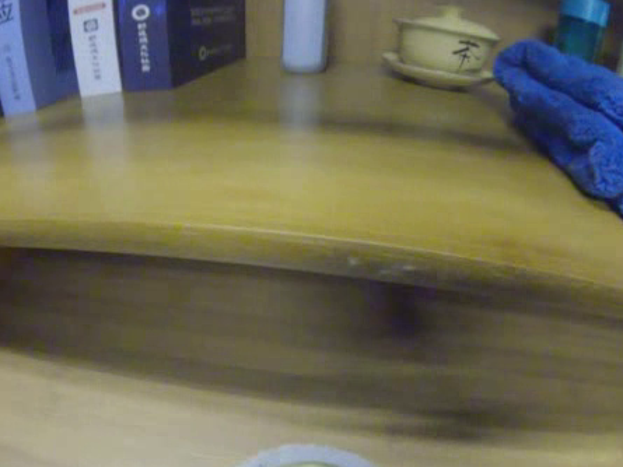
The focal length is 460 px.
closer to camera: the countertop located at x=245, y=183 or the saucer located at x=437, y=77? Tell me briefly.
It's the countertop.
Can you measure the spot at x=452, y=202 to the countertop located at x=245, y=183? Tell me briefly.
Best guess: 0.068m.
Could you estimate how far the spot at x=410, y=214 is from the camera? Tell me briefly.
It's roughly 0.138m from the lens.
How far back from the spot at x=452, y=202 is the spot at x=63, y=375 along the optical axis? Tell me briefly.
The spot at x=63, y=375 sits 0.067m further back.
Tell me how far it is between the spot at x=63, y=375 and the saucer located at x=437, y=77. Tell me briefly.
I'd say 0.329m.
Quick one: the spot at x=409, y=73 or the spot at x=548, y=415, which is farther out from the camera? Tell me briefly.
The spot at x=409, y=73 is the farther one.
